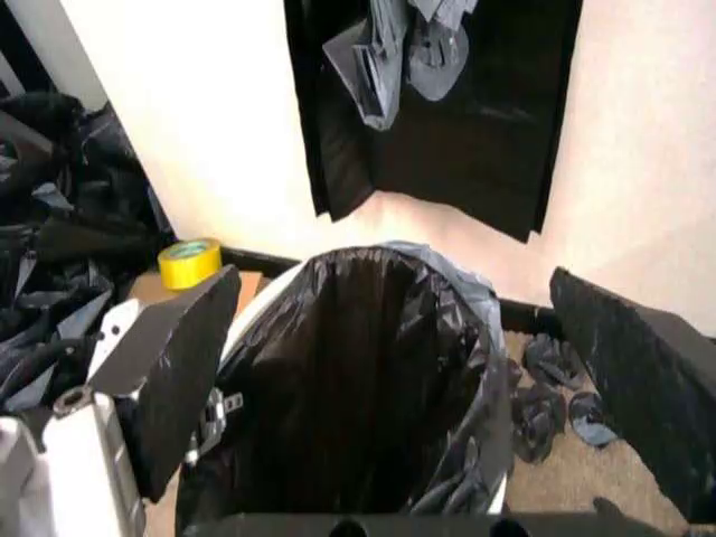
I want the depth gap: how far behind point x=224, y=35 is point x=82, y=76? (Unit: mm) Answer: 349 millimetres
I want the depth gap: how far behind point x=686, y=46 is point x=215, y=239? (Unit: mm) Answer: 421 millimetres
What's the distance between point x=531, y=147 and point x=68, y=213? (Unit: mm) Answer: 756 millimetres
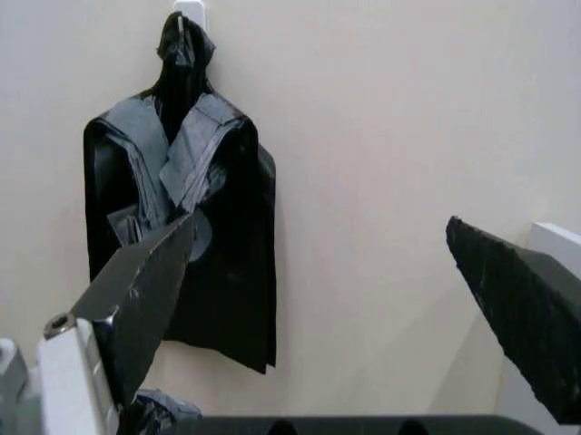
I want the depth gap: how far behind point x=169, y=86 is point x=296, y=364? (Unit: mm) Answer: 105 millimetres
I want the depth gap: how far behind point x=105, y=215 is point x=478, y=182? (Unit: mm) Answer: 65 millimetres
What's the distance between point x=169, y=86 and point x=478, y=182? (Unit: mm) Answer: 491 millimetres
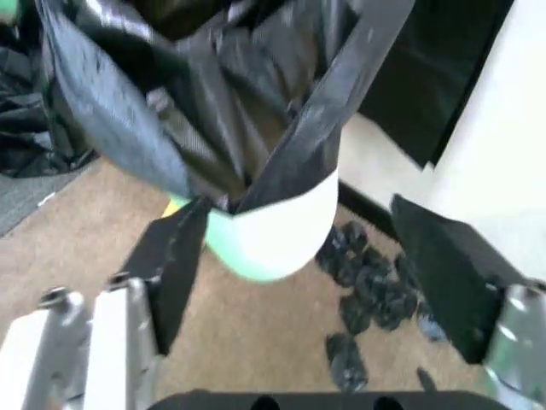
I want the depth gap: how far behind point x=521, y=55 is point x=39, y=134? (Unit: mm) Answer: 321 millimetres
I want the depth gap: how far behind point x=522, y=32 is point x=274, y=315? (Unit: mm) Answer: 194 millimetres
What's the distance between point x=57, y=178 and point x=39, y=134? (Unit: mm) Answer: 90 millimetres
